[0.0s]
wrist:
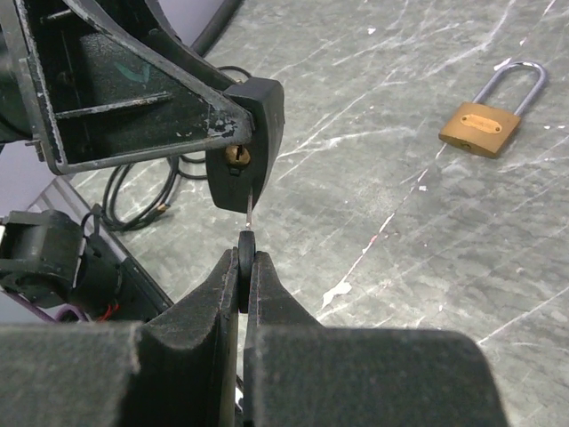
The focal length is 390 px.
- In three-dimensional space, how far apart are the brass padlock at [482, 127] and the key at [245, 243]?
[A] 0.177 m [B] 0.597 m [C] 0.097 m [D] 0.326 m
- D
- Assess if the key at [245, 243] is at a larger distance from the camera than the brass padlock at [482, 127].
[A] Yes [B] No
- B
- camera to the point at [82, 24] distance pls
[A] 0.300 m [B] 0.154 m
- B
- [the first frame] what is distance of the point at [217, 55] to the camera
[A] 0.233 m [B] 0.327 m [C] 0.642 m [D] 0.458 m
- C
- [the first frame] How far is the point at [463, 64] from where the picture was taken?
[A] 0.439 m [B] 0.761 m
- A
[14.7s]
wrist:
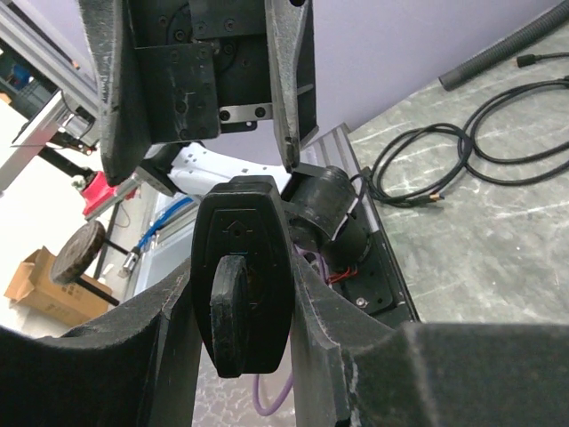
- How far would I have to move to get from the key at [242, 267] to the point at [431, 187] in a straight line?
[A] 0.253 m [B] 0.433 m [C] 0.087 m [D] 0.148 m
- B
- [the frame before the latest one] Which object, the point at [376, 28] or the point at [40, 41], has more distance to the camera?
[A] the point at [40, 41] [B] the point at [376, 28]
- B
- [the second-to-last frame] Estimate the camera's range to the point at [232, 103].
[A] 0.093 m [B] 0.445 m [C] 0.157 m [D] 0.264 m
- C
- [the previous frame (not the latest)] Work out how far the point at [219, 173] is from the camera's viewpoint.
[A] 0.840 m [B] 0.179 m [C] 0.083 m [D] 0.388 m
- B
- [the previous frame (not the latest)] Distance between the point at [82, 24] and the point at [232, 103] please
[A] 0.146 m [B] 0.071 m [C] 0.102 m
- B
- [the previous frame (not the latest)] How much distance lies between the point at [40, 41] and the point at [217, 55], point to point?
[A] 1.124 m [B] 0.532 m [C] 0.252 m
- B
